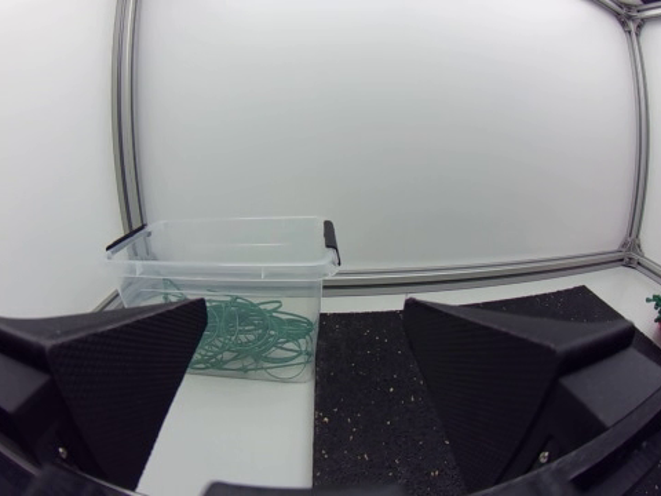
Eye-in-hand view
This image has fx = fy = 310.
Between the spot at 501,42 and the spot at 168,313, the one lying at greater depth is the spot at 501,42.
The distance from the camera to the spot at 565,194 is 0.601 meters.
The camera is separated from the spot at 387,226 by 0.610 meters.
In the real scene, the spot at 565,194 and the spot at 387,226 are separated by 0.474 meters, point to point.
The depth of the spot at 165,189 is 0.564 meters.
